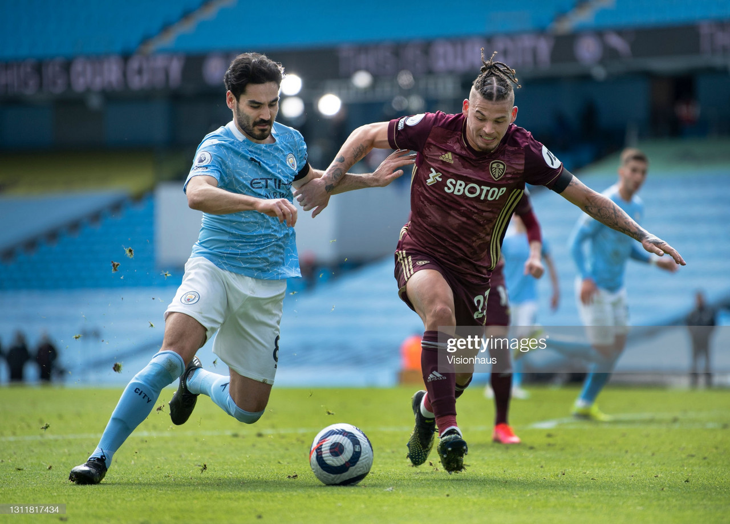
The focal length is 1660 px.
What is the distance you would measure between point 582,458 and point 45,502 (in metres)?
4.89

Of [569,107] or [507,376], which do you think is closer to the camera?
[507,376]

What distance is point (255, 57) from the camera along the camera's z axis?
9680 millimetres

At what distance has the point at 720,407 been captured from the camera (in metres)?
21.1

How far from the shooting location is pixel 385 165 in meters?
11.1

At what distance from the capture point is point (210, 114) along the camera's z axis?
181 feet

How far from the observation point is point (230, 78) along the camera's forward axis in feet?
31.6

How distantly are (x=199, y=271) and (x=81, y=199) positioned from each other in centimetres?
4363

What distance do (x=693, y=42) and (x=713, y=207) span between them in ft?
14.3

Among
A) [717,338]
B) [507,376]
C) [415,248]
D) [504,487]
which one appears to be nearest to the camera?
[504,487]

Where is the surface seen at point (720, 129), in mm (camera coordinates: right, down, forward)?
(9834, -3665, 45937)

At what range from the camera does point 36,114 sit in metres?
60.2

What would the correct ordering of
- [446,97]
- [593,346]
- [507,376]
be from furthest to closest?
[446,97], [593,346], [507,376]

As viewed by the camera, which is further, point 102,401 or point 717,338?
point 717,338

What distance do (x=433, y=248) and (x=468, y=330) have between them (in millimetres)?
626

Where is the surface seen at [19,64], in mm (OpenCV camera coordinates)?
(-10066, -5752, 48344)

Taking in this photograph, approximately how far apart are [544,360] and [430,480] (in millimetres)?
22104

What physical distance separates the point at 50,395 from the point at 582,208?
17.7m

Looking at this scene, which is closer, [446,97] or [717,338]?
[717,338]

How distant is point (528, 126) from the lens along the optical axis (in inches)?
2026

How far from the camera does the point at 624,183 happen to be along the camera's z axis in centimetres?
1686

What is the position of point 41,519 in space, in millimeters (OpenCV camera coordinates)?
(-1362, 1087, 6992)

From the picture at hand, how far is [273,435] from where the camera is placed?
15086mm
